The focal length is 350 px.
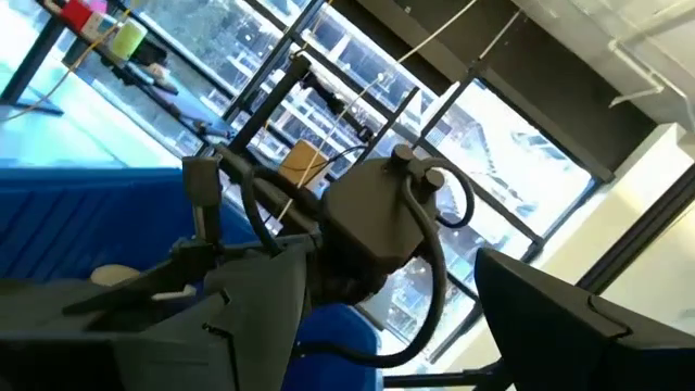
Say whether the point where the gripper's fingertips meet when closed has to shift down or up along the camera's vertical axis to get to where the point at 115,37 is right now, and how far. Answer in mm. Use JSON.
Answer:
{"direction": "up", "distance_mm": 938}

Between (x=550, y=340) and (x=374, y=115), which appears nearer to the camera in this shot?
(x=550, y=340)

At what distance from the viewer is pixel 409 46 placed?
2889mm

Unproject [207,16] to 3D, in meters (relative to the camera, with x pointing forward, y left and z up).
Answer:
(3.389, 1.389, 1.773)

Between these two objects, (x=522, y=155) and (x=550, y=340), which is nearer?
(x=550, y=340)

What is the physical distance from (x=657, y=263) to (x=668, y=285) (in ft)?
0.564

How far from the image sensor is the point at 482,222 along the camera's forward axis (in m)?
3.232

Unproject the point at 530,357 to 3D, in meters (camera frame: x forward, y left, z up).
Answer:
(0.073, -0.038, -0.033)

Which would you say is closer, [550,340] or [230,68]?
[550,340]

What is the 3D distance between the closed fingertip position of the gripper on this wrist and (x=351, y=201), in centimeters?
10.0

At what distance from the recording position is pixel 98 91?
326.0 centimetres

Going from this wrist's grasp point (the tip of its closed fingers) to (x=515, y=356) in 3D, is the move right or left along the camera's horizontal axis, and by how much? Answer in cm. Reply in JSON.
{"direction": "right", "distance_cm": 2.7}

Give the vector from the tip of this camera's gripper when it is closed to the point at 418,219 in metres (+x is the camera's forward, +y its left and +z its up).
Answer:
(0.095, -0.029, 0.007)

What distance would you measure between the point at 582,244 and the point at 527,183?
0.680 metres

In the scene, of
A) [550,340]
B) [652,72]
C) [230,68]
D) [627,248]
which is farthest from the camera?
[230,68]

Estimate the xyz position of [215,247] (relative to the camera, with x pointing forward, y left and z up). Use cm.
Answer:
(24.2, 9.3, -3.3)

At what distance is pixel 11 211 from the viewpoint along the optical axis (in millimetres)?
293

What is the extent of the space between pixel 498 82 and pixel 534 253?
1.519m

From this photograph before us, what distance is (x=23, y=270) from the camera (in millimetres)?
343

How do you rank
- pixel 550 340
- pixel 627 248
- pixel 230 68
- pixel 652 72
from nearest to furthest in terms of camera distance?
1. pixel 550 340
2. pixel 627 248
3. pixel 652 72
4. pixel 230 68

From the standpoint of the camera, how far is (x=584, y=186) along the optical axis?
3.034 m

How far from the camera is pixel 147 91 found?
6.185 ft

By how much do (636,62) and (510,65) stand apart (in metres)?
0.800

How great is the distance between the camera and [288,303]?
0.092 meters

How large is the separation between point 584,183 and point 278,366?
3600 millimetres

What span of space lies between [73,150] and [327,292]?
2848 millimetres

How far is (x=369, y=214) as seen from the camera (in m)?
0.207
